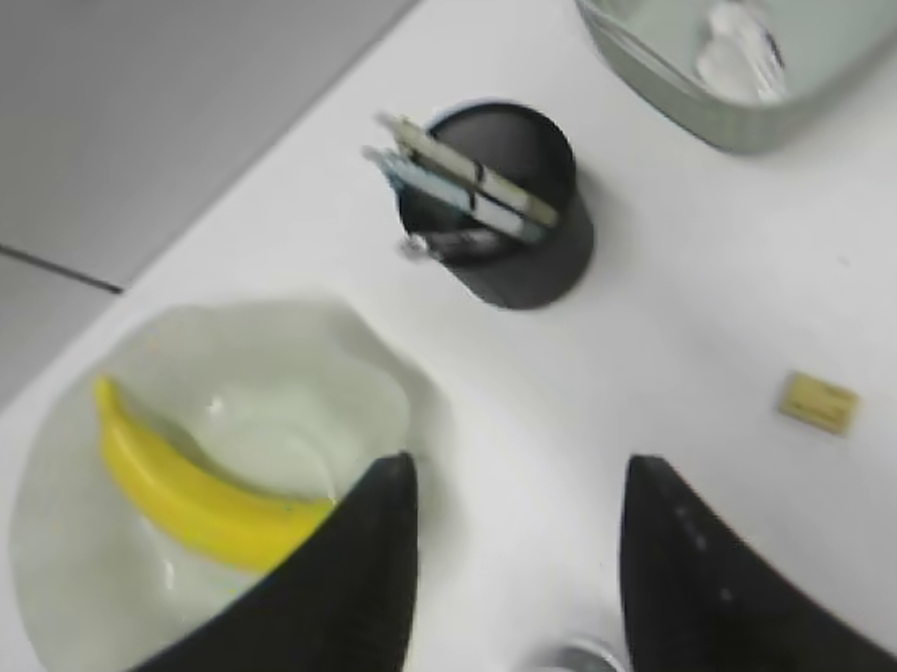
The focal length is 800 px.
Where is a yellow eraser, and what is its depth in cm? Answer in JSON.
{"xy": [826, 405], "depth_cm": 39.4}
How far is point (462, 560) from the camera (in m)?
0.419
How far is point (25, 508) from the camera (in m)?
0.416
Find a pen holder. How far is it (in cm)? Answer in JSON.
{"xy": [509, 139], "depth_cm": 37.1}
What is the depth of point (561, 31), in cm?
47.3
